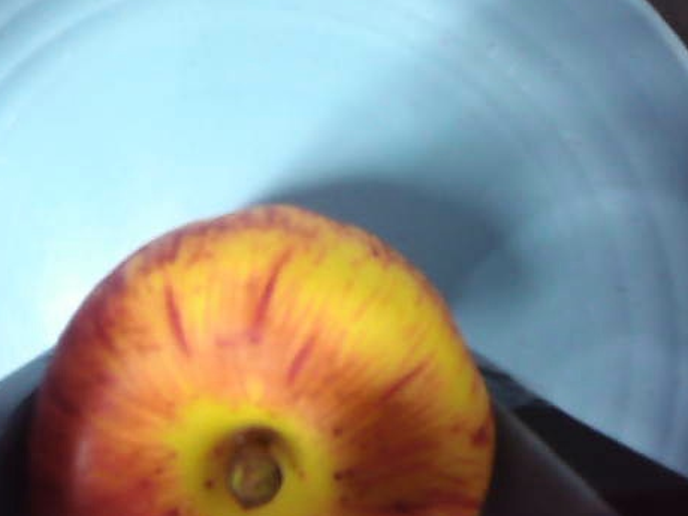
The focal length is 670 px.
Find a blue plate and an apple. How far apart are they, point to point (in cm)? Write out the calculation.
Blue plate: at (142, 50), depth: about 14.5 cm
Apple: at (265, 371), depth: about 8.2 cm
Gap in the image plane: about 6.1 cm
Depth gap = 14.5 - 8.2 = 6.3 cm
Straight-line distance = sqrt(gap in the image plane^2 + depth gap^2) = sqrt(6.1^2 + 6.3^2) = 8.8 cm
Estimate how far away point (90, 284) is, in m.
0.152
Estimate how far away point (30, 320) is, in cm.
15.3
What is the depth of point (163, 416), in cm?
8.3
